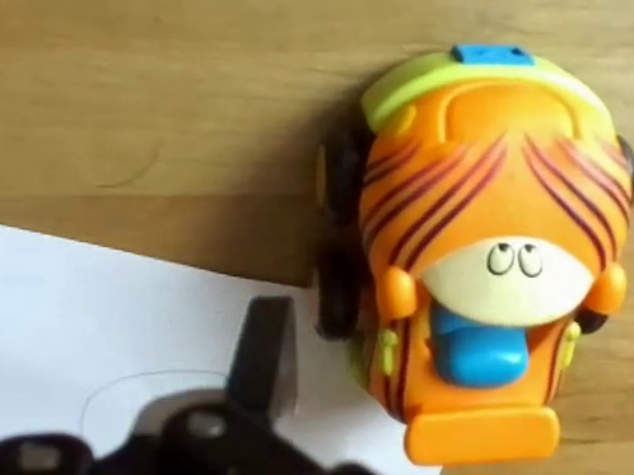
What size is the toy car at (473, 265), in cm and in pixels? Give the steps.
True size ≈ 12.2 cm
Endpoints: (470, 461), (478, 46)
Size in pixels = √((478 − 470)² + (461 − 46)²) = 415 px
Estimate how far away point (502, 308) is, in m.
0.246
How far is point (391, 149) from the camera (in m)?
0.251
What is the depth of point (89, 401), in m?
0.327
